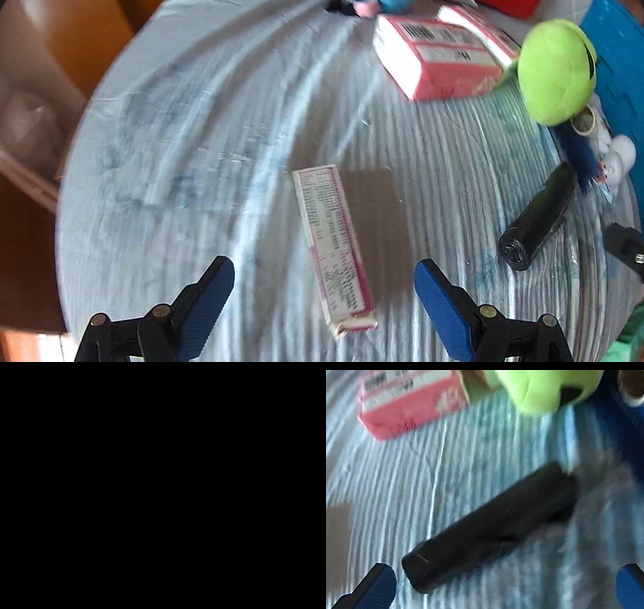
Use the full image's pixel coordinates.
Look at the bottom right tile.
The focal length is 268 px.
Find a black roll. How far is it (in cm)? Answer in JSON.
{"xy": [490, 523], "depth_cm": 18.8}
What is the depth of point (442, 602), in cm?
19.3
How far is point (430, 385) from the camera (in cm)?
23.5
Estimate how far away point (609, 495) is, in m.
0.208
